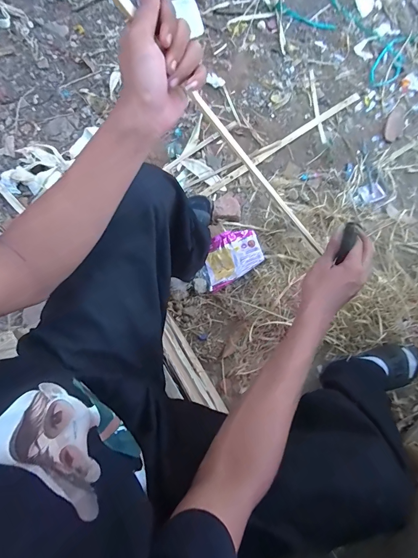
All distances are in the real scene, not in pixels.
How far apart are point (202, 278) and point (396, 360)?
55.9 cm

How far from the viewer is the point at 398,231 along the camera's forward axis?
2.943 ft

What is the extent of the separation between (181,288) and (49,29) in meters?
1.107

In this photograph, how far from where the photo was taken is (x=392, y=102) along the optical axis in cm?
97.4

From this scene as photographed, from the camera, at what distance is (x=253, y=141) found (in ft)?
3.273

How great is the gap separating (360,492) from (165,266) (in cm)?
40.1

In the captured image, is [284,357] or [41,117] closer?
[284,357]

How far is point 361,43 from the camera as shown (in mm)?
1014

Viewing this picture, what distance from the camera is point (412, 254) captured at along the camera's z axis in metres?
0.877

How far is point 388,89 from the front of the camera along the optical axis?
0.978m

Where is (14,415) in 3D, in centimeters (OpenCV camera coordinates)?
(-15.4, 10.7, 27.2)

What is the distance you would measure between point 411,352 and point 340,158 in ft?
2.008

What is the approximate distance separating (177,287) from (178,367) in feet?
1.031

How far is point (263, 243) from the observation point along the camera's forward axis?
939 mm

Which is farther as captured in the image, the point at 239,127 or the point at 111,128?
the point at 239,127

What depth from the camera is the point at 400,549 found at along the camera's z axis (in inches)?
21.47

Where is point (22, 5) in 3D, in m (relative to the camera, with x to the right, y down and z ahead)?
(-0.710, -1.057, 1.189)

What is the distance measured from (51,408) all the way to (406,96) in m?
1.284

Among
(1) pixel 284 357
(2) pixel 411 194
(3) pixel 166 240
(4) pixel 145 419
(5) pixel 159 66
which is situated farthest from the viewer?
(2) pixel 411 194

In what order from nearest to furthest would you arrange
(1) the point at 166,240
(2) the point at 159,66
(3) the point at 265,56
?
1. (2) the point at 159,66
2. (1) the point at 166,240
3. (3) the point at 265,56

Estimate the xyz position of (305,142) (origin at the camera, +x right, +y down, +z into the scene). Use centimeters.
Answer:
(32.2, -45.2, 97.6)

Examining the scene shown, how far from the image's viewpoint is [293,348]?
1.313 feet

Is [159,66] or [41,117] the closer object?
[159,66]
